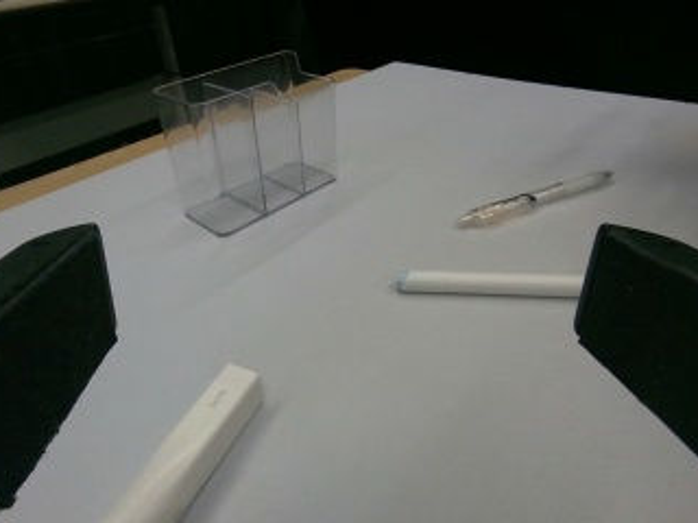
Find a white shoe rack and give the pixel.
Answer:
I don't see a white shoe rack.
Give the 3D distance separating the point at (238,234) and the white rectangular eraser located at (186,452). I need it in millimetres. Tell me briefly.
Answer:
Around 199mm.
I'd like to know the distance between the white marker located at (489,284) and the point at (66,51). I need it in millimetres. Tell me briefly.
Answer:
Straight line: 1756mm.
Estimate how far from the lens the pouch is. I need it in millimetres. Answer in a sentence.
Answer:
This photo doesn't show any pouch.
